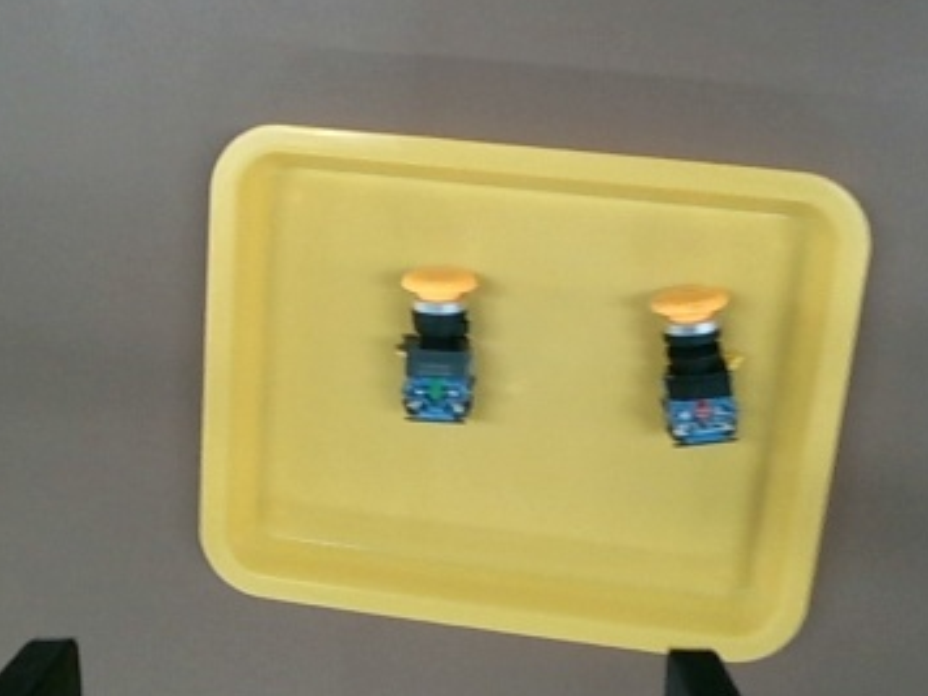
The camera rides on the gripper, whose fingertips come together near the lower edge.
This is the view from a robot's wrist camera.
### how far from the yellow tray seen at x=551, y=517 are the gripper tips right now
around 41.8 centimeters

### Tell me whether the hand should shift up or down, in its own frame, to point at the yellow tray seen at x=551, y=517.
down

